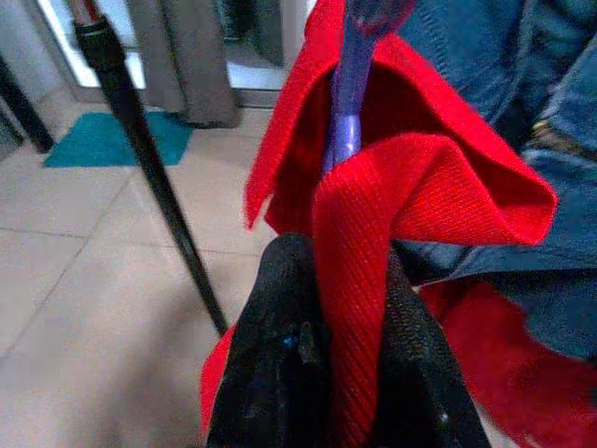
As seen in the photo, which lies farther from the camera: point 491,222 or point 117,335? Tell me briefly.
=> Looks like point 117,335.
depth from camera for point 324,339
Report lengths in m. Answer in a sentence.
=> The camera is 0.061 m from point 324,339.
2.1 m: is point 145,21 farther than that from the camera?
=> no
